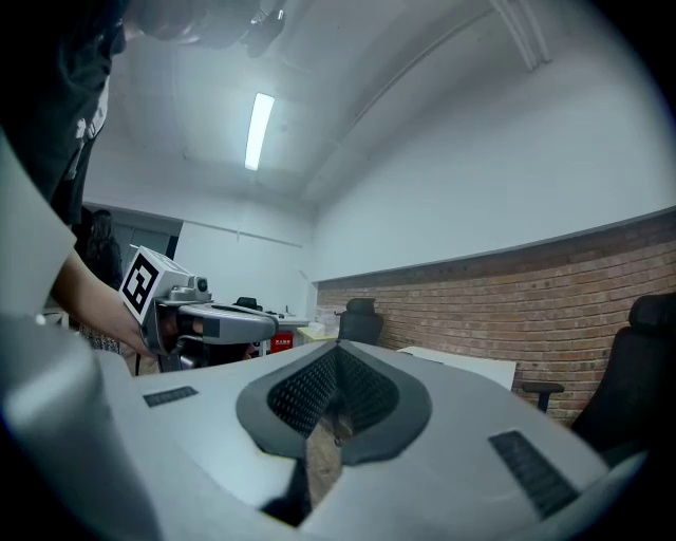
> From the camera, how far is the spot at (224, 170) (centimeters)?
Somewhere near 233.7 centimeters.
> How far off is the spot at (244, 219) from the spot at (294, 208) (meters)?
It's about 1.002 meters.
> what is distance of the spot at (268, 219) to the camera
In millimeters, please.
Maybe 2840 millimeters.
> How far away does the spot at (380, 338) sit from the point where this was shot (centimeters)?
The spot at (380, 338) sits about 155.7 centimeters away.
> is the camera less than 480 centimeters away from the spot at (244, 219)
yes
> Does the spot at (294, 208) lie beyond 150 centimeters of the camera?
yes
